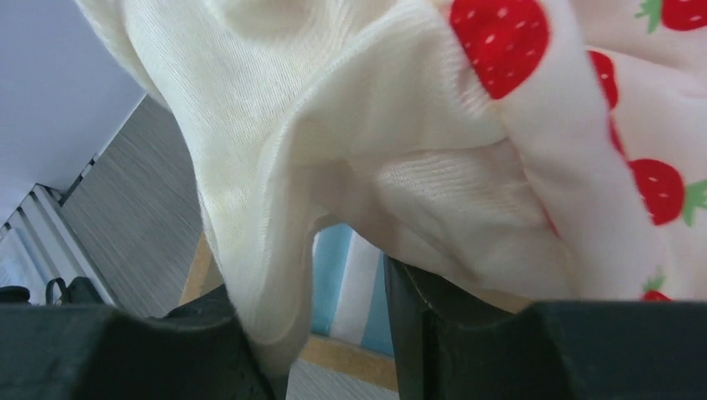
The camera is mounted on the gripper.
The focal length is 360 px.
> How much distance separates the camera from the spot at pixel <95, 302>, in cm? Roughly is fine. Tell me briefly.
Somewhere near 42 cm.
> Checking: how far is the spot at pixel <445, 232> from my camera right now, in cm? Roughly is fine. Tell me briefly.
Close to 8 cm.
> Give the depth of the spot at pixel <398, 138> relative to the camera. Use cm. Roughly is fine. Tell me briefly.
Estimated at 8 cm.
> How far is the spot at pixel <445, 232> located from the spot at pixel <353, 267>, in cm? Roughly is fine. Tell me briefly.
I get 14 cm.
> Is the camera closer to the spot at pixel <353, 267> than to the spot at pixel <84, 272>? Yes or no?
yes
